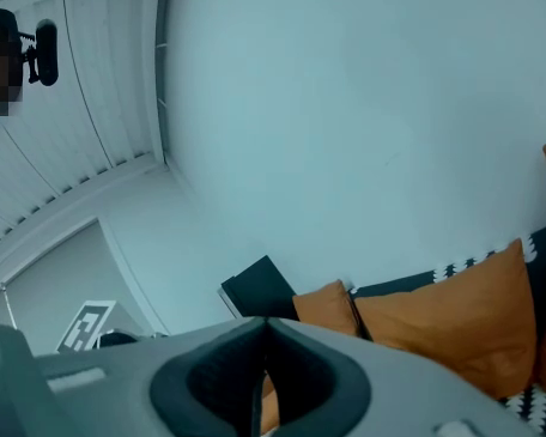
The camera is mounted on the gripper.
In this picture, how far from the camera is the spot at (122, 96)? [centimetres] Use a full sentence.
The spot at (122, 96) lies at roughly 117.2 centimetres from the camera.
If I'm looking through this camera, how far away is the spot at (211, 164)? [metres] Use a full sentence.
Along the camera's viewing axis, the spot at (211, 164) is 1.299 metres out.
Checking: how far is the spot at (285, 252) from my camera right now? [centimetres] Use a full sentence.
The camera is separated from the spot at (285, 252) by 108.8 centimetres.
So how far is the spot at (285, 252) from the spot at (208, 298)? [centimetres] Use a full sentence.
The real-world distance between the spot at (285, 252) and the spot at (208, 298) is approximately 102.9 centimetres.
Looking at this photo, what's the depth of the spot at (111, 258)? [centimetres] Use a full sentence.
In this image, the depth of the spot at (111, 258) is roughly 151.2 centimetres.
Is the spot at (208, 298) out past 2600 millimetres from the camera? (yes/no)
No
